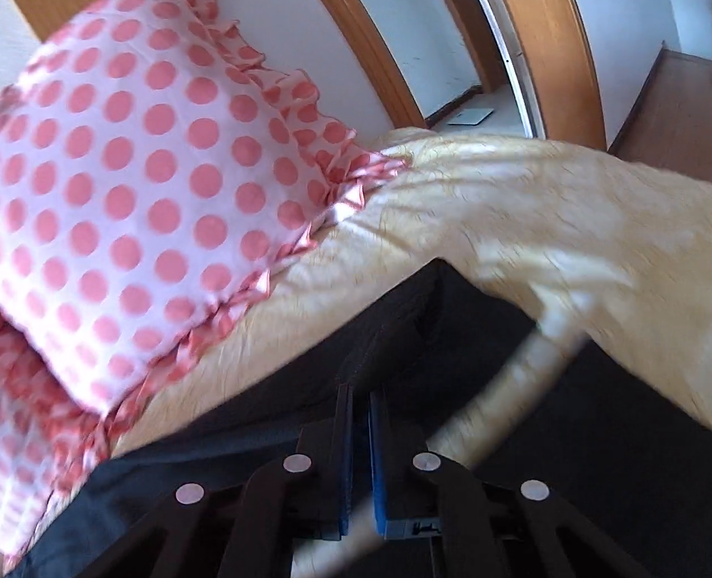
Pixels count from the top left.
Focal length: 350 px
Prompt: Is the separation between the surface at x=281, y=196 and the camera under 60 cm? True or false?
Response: true

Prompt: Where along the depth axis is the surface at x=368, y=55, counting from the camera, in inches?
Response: 19 in

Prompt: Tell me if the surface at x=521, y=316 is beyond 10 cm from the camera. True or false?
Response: true

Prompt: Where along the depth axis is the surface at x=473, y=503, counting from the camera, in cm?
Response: 6 cm

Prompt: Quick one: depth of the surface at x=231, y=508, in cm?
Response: 6 cm

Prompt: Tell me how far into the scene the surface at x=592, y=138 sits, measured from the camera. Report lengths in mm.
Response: 1111 mm

